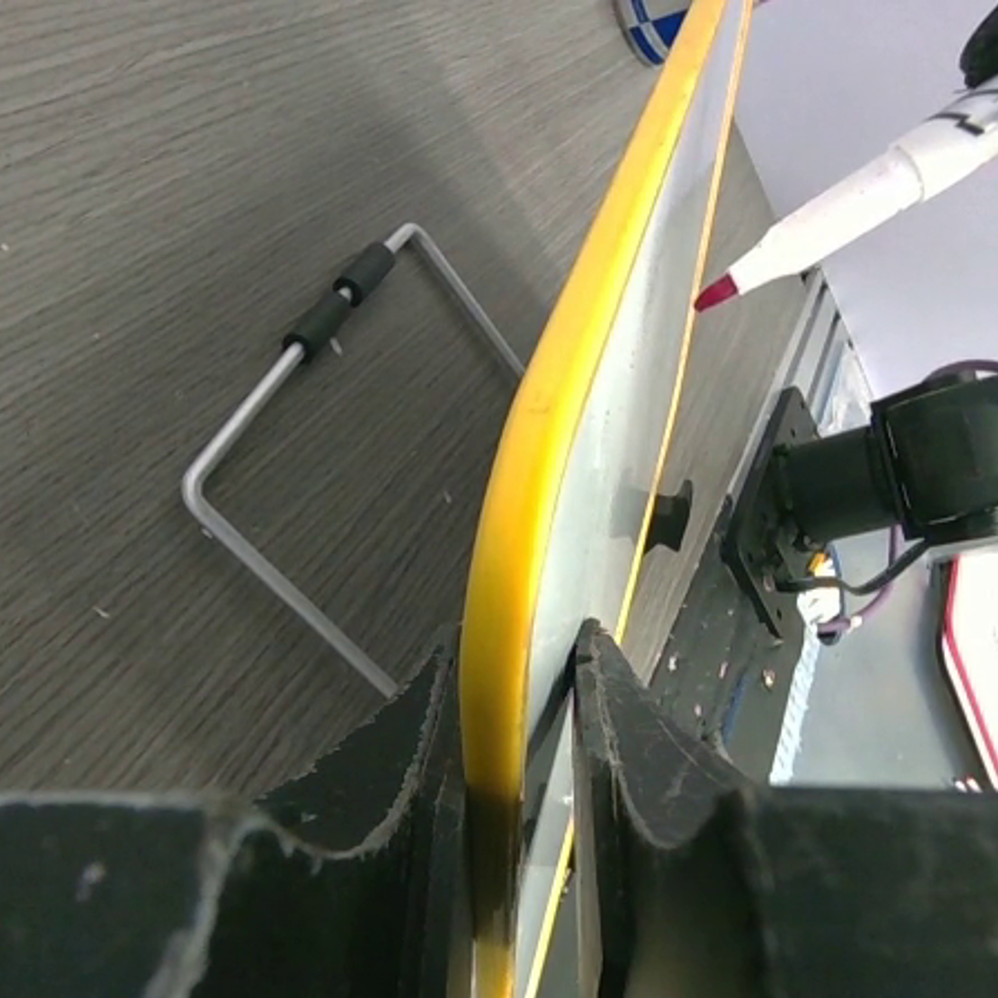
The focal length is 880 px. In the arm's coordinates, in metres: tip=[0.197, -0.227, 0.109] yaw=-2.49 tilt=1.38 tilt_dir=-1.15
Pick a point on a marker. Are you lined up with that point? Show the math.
Marker: pixel (987, 121)
Spot straight below the gripper: (203, 720)
Error right in the picture ≈ 0.001 m
Error up in the picture ≈ 0.061 m
Picture right, in the arm's axes = (cos(yaw), sin(yaw)) = (cos(-2.49), sin(-2.49)) = (-0.795, -0.606)
Picture up, in the arm's axes = (-sin(yaw), cos(yaw)) = (0.606, -0.795)
Move = error right · picture right + error up · picture up = 0.001 · (-0.795, -0.606) + 0.061 · (0.606, -0.795) = (0.036, -0.049) m
Goal = tip + move = (0.197, -0.227) + (0.036, -0.049) = (0.233, -0.276) m
Distance to move = √(0.036² + (-0.049)²) = 0.061 m
Lined up (within 0.02 m)? 0.061 ≥ 0.02, so no
